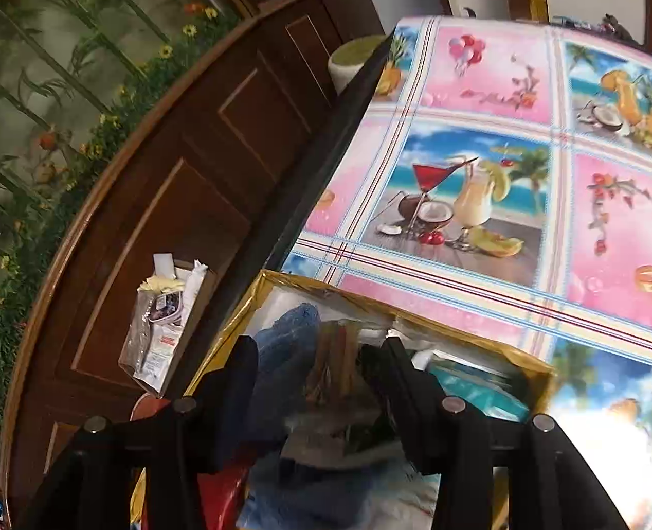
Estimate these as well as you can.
<question>Distance from camera to the spot at pixel x=107, y=131 minus distance to the blue towel at x=287, y=331: what is it, in inches? A rough figure will do.</question>
<answer>About 18 inches</answer>
<question>Distance from camera to the spot at pixel x=440, y=193 minus distance to the spot at pixel x=333, y=369: what is it, in inches? A rough figure will do.</question>
<answer>About 3 inches</answer>
<question>Distance from camera to the spot at pixel x=210, y=285 minus distance to the spot at pixel x=490, y=404: what is it, in inches? A rough figure will do.</question>
<answer>About 20 inches</answer>
<question>Distance from camera to the spot at pixel x=349, y=15 minus distance to the spot at pixel x=110, y=100: what is it, in inches? A rough figure will do.</question>
<answer>About 15 inches</answer>
<question>how far is it the blue towel at x=287, y=331 to the spot at pixel x=440, y=193
Give it in inches. A rough figure will do.</question>
<answer>About 6 inches</answer>
<question>Please estimate how far the spot at pixel x=107, y=131 lies from the spot at pixel x=110, y=100. Give it in inches. A rough figure will do.</question>
<answer>About 4 inches</answer>
<question>Let me check the distance from the spot at pixel x=333, y=369 to the spot at pixel x=349, y=15. Give it in inches. A rough figure will do.</question>
<answer>About 54 inches</answer>
